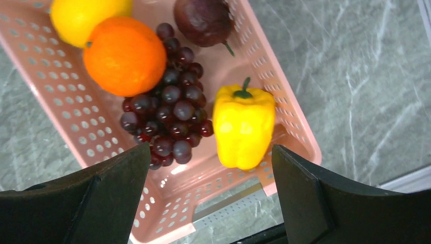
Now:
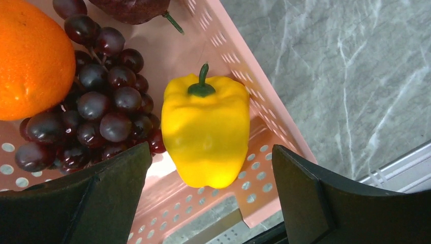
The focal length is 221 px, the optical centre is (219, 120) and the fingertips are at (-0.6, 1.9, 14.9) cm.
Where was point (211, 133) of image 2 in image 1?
[248, 124]
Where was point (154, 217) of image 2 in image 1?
[189, 193]
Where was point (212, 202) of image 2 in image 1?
[237, 181]
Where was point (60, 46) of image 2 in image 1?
[161, 55]
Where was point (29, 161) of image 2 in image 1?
[128, 123]
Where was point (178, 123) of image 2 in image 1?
[225, 113]
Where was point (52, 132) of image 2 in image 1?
[144, 107]
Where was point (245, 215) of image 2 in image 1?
[264, 185]
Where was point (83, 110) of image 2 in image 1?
[165, 96]
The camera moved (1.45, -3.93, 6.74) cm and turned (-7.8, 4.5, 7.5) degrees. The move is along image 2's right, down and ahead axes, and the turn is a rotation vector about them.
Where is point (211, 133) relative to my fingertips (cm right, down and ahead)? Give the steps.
Same point in image 1: (248, 124)
Lens distortion: small
Without the rotation = (248, 124) rotated by (7.8, -4.5, -7.5) degrees = (229, 91)
Shift in y = 91 - 133 = -42 px
Pixels from centre = 91 - 120 = -29 px
Depth = (focal length × move down - pixels from centre × move ahead) / shift = (221 × (-3.93) - (-29) × 6.74) / (-42) = (-868.53 - (-195.46)) / (-42) = -673.07 / (-42) = 16.0 cm
Right of the camera = (x - centre x) × depth / focal length = (211 - 219) × 16.0 / 221 = -0.6 cm
Down from the camera = (y - centre y) × depth / focal length = (133 - 120) × 16.0 / 221 = 0.9 cm
From the fingertips = (right, down, depth) - fingertips = (-0.6, 0.9, 16.0) - (-0.6, 1.9, 14.9) = (0.0, -1.0, 1.1) cm
Would the fingertips close on that exact spot? maybe
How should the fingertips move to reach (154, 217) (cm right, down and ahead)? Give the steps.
Same point in image 1: (189, 193)
Lens distortion: small
Without the rotation = (189, 193) rotated by (7.8, -4.5, -7.5) degrees = (180, 166)
Shift in y = 166 - 217 = -51 px
Pixels from centre = 166 - 120 = 46 px
Depth = (focal length × move down - pixels from centre × move ahead) / shift = (221 × (-3.93) - 46 × 6.74) / (-51) = (-868.53 - 310.04) / (-51) = -1178.57 / (-51) = 23.1 cm
Right of the camera = (x - centre x) × depth / focal length = (154 - 219) × 23.1 / 221 = -6.8 cm
Down from the camera = (y - centre y) × depth / focal length = (217 - 120) × 23.1 / 221 = 10.1 cm
From the fingertips = (right, down, depth) - fingertips = (-6.8, 10.1, 23.1) - (-0.6, 1.9, 14.9) = (-6.2, 8.2, 8.2) cm
Would the fingertips close on that exact spot? no
